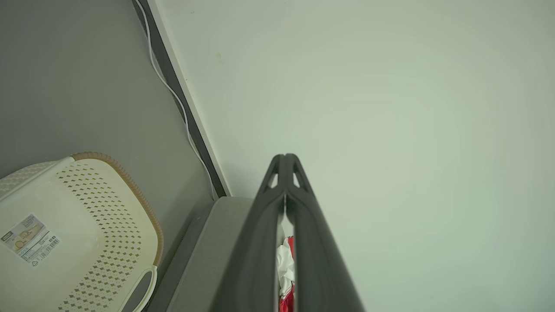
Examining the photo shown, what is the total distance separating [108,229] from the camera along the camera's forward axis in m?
0.398

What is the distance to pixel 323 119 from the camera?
1.995 ft

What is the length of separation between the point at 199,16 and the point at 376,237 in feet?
3.302

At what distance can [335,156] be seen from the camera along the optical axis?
68.0 cm

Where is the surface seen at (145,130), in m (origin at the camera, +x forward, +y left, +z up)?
(0.543, 0.339, 0.051)

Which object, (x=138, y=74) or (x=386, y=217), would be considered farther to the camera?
(x=386, y=217)

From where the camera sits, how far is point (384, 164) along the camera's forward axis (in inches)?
26.07

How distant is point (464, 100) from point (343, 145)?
314 mm

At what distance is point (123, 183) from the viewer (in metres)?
0.337

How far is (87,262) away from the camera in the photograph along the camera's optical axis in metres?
0.388

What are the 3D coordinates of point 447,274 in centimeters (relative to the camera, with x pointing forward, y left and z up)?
(93.6, -77.8, -56.9)

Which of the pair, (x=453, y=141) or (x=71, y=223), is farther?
(x=453, y=141)

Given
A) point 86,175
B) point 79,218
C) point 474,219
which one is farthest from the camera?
point 474,219

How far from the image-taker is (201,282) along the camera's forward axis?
499 millimetres

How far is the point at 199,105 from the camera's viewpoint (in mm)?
651

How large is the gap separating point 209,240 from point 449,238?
89.6 cm

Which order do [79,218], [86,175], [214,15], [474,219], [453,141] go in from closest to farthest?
[86,175], [79,218], [214,15], [453,141], [474,219]

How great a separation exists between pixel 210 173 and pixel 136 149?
332 millimetres

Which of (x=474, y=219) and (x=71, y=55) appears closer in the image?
(x=71, y=55)

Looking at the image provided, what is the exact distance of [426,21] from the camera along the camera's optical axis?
0.424 m

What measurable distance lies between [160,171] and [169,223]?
0.520ft

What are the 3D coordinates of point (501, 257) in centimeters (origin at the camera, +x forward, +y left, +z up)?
(79.0, -89.1, -42.8)

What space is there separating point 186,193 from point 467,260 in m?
1.149
